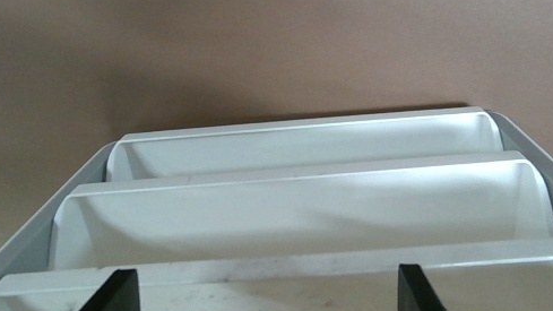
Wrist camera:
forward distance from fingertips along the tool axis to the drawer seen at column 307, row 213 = 7.9 cm
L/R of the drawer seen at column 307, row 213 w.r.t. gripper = right
